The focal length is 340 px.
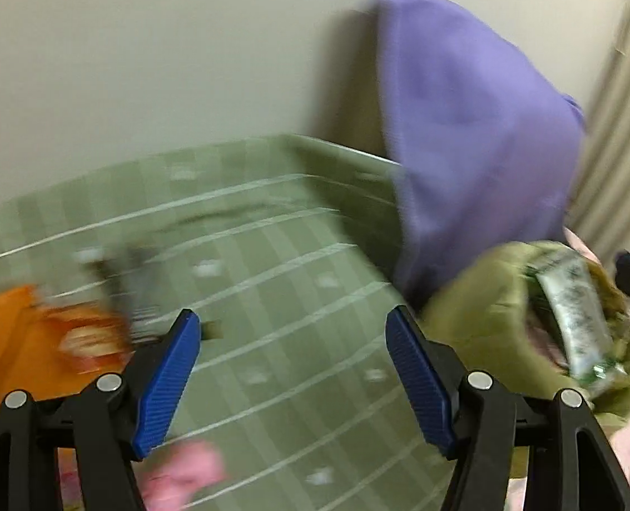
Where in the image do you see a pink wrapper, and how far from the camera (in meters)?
[183, 476], 0.164 meters

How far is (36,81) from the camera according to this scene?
15.7 cm

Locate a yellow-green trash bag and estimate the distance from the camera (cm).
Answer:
(490, 315), 26.3 cm

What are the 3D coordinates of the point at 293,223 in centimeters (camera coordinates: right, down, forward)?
(-2.0, -3.0, 32.2)

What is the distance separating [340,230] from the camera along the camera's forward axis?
34.8 centimetres

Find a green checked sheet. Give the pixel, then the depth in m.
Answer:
(284,266), 0.297 m

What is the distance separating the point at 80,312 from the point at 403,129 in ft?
1.074

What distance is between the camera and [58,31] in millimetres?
143

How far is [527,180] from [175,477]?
1.930ft

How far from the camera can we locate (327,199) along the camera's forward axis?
1.182ft

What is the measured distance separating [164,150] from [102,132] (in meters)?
0.062

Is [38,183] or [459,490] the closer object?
[459,490]

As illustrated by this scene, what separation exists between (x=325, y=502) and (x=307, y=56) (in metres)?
0.380

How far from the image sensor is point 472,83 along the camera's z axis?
0.312 m

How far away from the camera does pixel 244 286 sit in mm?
282

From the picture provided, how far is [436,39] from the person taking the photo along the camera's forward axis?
0.935 feet

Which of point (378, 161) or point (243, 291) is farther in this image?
point (378, 161)

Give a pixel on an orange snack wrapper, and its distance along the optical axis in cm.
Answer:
(16, 355), 14.3 cm

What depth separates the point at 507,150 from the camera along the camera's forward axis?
35.4 centimetres

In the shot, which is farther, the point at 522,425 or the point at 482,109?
the point at 482,109

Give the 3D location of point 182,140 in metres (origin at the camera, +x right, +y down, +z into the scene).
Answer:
(-0.117, -0.101, 0.273)
